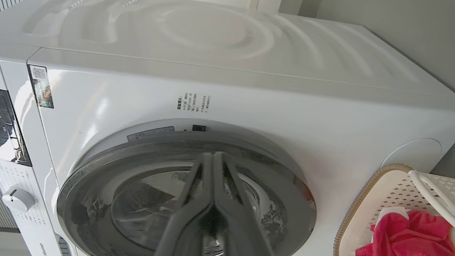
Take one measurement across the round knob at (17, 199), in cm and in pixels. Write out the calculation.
Physical size ~ 5.0 cm
Opposite edges: (5, 192), (30, 206)
Size in the image = sqrt((30 - 5)**2 + (206 - 192)**2) = 29 px
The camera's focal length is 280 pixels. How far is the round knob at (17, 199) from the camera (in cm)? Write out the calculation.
Distance = focal length * physical size / size in the image = 280 * 5.0 / 29 = 48.3 cm
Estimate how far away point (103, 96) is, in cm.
40.3
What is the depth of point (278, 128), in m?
0.435
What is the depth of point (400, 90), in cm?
44.5
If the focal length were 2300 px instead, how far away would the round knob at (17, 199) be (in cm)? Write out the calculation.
Distance = focal length * physical size / size in the image = 2300 * 5.0 / 29 = 396.6 cm
